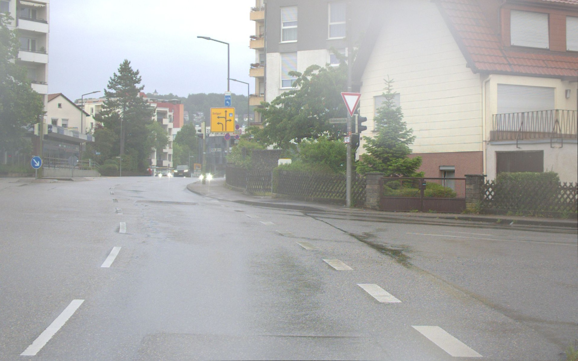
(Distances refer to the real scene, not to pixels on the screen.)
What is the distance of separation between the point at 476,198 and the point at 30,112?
51.8 m

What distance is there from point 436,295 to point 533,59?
2331 centimetres

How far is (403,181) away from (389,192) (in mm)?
759

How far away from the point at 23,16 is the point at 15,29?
3.76ft

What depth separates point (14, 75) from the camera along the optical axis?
249ft

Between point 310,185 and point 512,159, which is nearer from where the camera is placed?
point 512,159

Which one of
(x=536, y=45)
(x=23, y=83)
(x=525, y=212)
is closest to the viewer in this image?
(x=525, y=212)

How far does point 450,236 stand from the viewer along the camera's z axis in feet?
66.5

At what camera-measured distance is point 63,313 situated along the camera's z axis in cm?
988

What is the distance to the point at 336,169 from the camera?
36124mm

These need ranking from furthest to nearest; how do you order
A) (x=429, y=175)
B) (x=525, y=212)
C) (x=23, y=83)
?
1. (x=23, y=83)
2. (x=429, y=175)
3. (x=525, y=212)

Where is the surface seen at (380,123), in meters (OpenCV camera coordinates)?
(3.47, -1.96, 38.22)

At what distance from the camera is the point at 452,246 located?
18058mm

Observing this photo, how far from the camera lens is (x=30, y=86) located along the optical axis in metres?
75.0

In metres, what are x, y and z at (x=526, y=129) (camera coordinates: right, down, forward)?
(7.66, -1.51, 33.03)

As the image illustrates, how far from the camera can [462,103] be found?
111ft

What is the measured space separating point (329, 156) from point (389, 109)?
450cm

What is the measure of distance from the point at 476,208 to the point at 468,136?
527 centimetres

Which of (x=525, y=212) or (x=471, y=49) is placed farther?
(x=471, y=49)

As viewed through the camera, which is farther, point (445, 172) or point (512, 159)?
point (445, 172)

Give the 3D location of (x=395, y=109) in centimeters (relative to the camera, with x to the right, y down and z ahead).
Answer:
(341, -208, 3237)

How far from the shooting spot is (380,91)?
38.3 metres

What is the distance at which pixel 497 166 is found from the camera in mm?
32589
